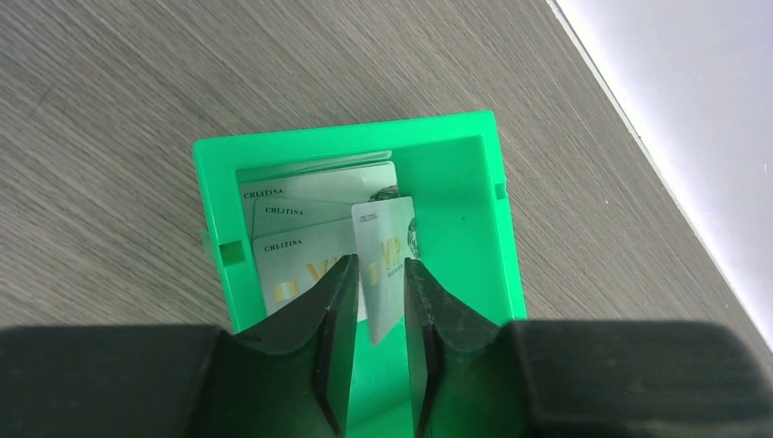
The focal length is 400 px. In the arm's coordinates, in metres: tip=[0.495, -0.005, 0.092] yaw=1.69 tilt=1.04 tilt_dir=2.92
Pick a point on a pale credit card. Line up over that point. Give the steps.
Pale credit card: pixel (385, 218)
Spot straight below the gripper: (358, 267)
Error right in the picture: about 0.020 m
Error up in the picture: about 0.022 m
Picture right, in the arm's axes = (cos(yaw), sin(yaw)) = (cos(1.69), sin(1.69)) = (-0.119, 0.993)
Picture up, in the arm's axes = (-sin(yaw), cos(yaw)) = (-0.993, -0.119)
Move = error right * picture right + error up * picture up = 0.020 * (-0.119, 0.993) + 0.022 * (-0.993, -0.119) = (-0.024, 0.017) m
Target = tip + move = (0.495, -0.005) + (-0.024, 0.017) = (0.471, 0.012) m
Distance to move = sqrt((-0.024)^2 + 0.017^2) = 0.029 m
Lined up already (within 0.02 m)? 0.029 >= 0.02, so no
